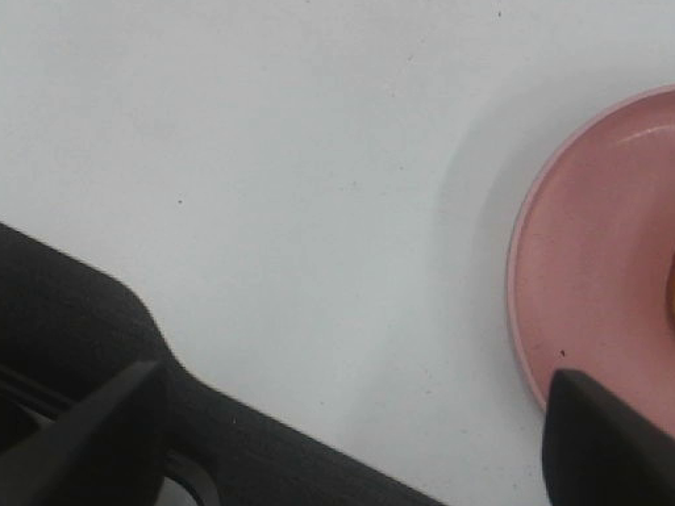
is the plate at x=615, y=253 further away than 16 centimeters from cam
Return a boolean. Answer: true
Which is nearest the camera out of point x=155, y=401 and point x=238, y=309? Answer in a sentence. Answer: For point x=155, y=401 versus point x=238, y=309, closer to the camera is point x=155, y=401.
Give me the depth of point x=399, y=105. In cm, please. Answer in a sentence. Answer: From the viewpoint of this photo, point x=399, y=105 is 32.4 centimeters away.
